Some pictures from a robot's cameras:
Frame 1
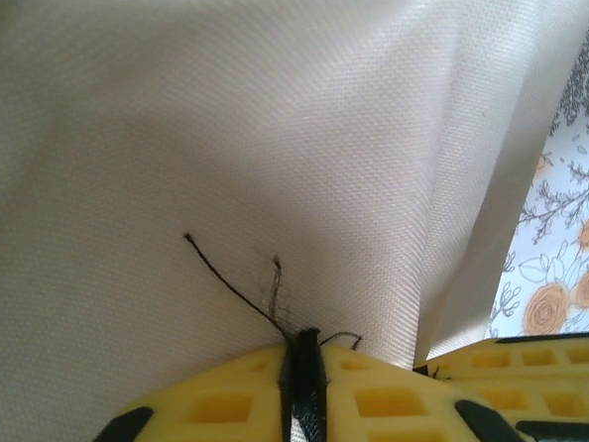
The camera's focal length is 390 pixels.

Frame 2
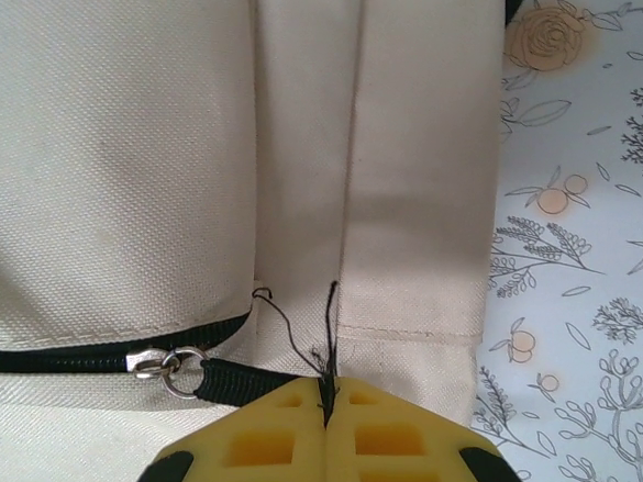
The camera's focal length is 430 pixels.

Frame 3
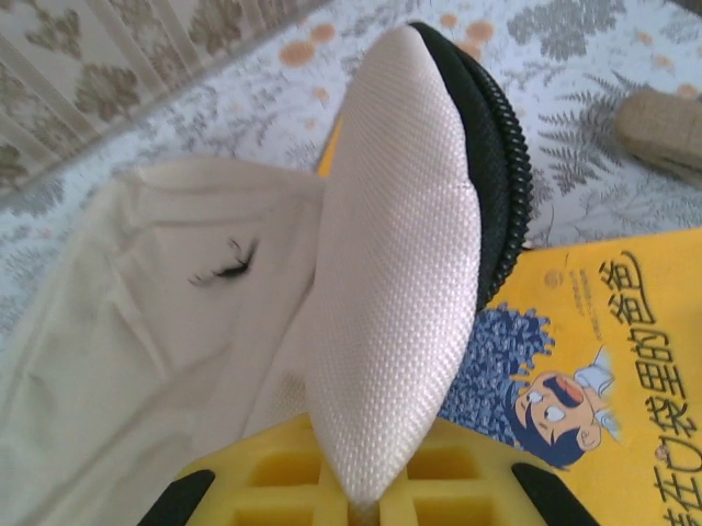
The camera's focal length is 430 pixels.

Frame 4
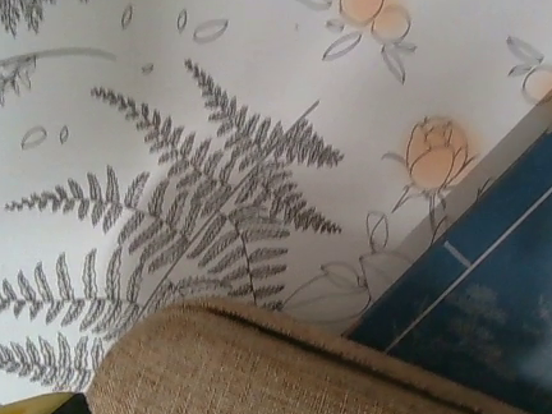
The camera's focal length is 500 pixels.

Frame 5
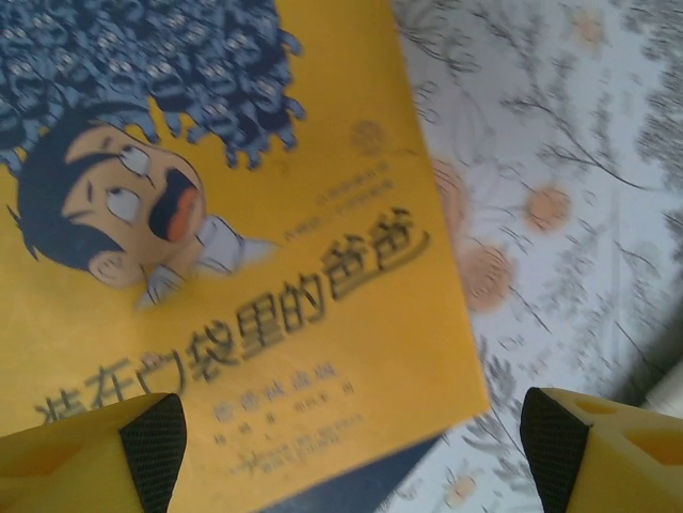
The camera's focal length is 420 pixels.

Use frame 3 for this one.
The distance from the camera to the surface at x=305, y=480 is 72 mm.
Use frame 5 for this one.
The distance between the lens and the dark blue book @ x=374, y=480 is 162 mm.
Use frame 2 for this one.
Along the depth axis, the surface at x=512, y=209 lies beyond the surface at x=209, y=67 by 66 mm.
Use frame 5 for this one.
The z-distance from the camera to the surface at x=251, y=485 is 136 mm.
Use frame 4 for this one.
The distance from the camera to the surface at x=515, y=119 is 124 mm.
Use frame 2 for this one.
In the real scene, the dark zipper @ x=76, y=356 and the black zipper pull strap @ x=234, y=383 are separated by 38 mm, point to point.
